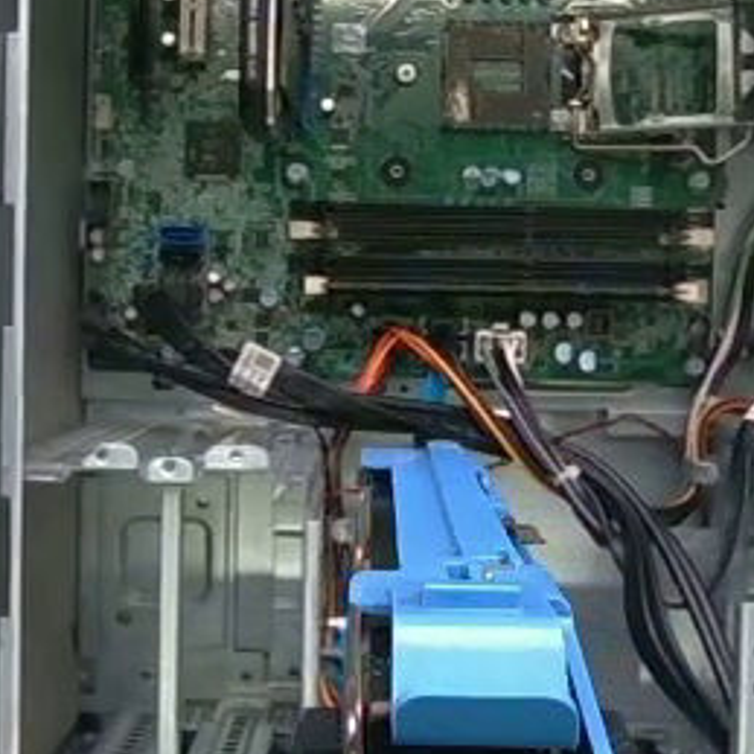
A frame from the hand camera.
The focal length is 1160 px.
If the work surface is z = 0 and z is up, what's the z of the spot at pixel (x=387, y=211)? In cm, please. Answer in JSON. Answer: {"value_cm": 1.8}
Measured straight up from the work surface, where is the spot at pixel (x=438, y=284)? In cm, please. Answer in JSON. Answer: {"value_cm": 2.0}
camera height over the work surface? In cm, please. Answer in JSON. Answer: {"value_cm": 46.3}
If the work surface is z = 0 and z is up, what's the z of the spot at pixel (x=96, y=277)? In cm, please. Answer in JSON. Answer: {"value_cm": 2.0}
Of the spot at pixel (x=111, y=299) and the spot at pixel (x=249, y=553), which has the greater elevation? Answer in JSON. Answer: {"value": "spot at pixel (x=111, y=299)"}
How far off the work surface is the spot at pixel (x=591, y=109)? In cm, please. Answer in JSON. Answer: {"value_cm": 1.5}
